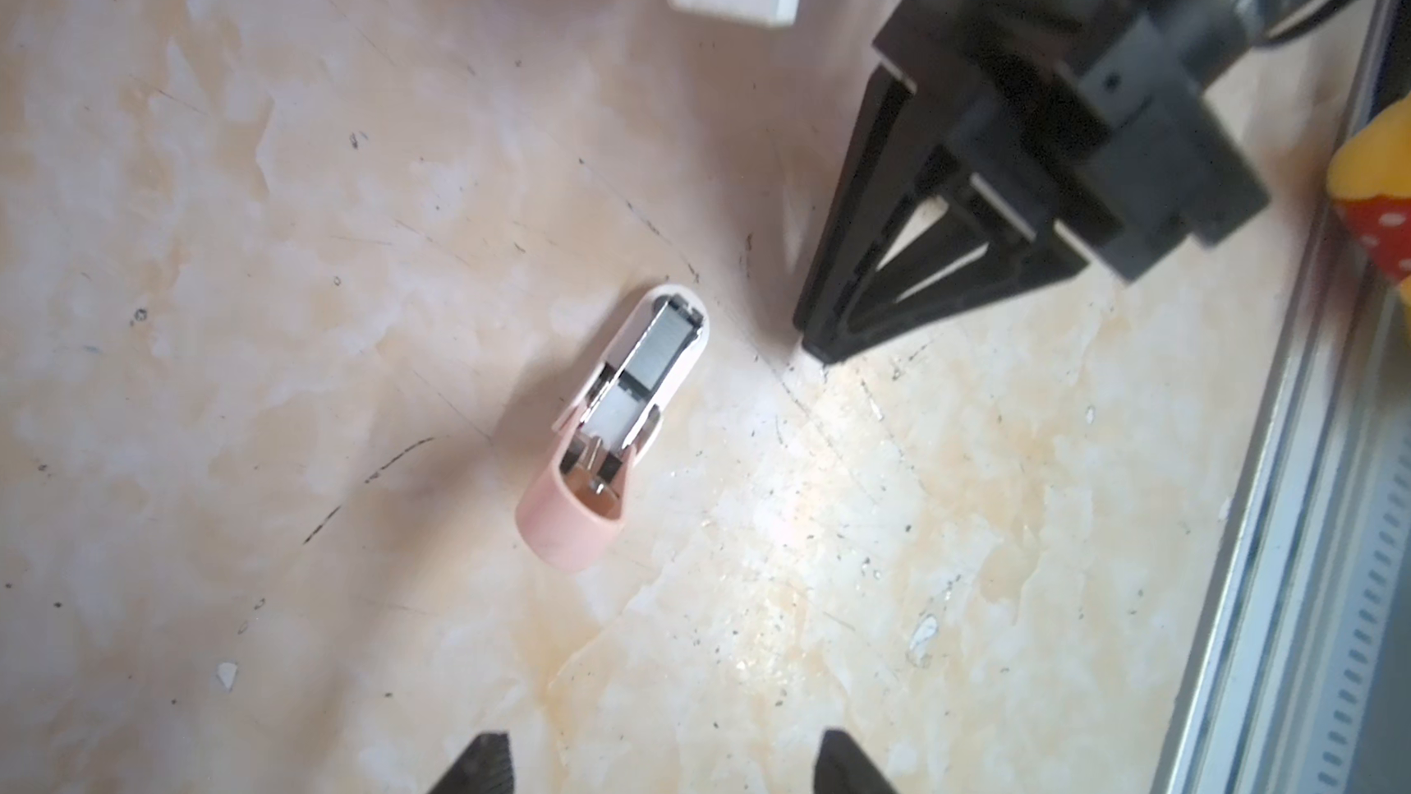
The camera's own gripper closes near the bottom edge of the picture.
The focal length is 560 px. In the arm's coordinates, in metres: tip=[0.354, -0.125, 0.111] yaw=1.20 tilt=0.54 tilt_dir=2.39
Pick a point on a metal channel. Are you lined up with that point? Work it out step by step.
Metal channel: at (1229, 689)
Going straight down, the gripper lands at: (592, 615)
Gap right in the picture ≈ 0.329 m
Gap up in the picture ≈ -0.058 m
Picture right, in the arm's axes = (cos(yaw), sin(yaw)) = (cos(1.20), sin(1.20)) = (0.362, 0.932)
Picture up, in the arm's axes = (-sin(yaw), cos(yaw)) = (-0.932, 0.362)
Move = gap right × picture right + gap up × picture up = 0.329 × (0.362, 0.932) + (-0.058) × (-0.932, 0.362) = (0.173, 0.286) m
Goal = tip + move = (0.354, -0.125) + (0.173, 0.286) = (0.527, 0.161) m
Length of the move = √(0.173² + 0.286²) = 0.334 m
Lined up (within 0.02 m)? 0.334 ≥ 0.02, so no
